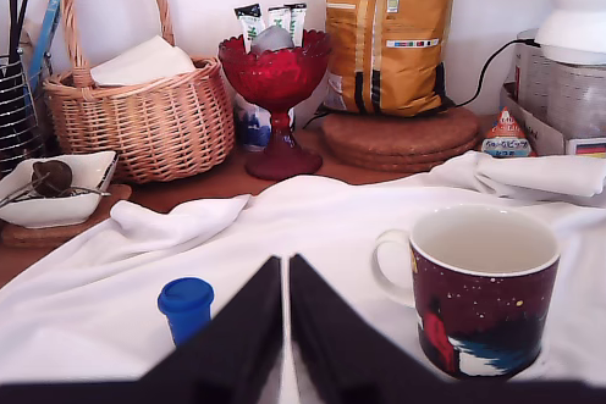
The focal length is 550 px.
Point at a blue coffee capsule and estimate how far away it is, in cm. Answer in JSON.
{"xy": [186, 306], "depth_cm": 35.9}
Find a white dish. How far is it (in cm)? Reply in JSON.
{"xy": [51, 194], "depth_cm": 56.8}
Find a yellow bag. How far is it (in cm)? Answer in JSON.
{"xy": [387, 5], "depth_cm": 65.1}
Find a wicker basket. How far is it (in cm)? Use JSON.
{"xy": [142, 115], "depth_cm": 62.2}
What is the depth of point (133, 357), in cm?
36.6
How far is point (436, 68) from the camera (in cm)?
69.6
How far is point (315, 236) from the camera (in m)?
0.481
